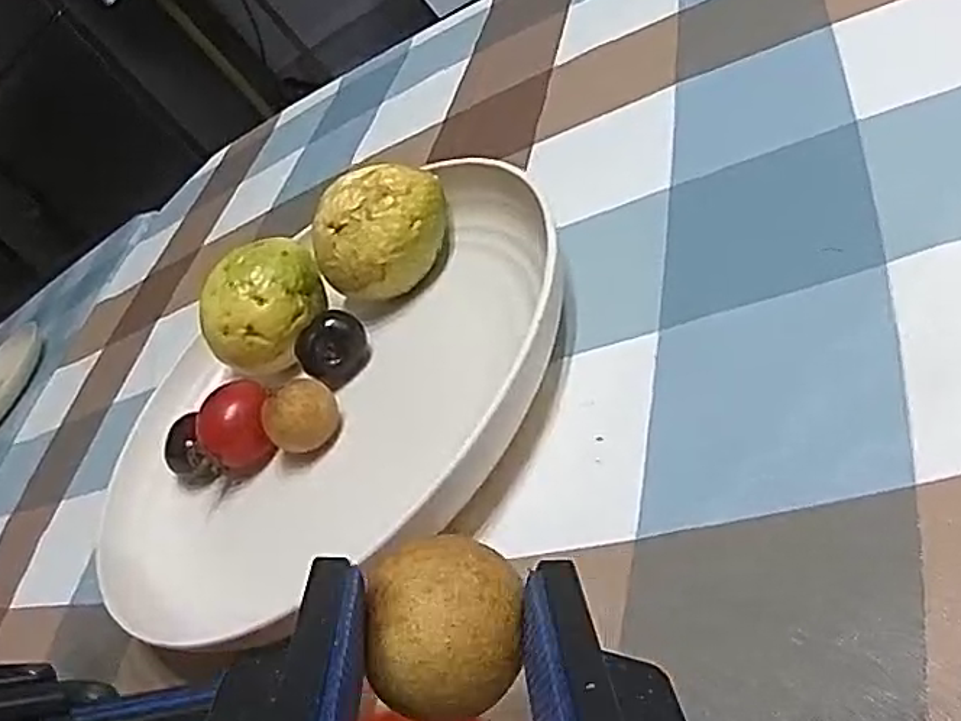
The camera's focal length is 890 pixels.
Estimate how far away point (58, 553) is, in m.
0.404
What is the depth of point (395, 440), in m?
0.285
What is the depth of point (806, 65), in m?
0.280
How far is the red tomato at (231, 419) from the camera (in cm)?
31.6
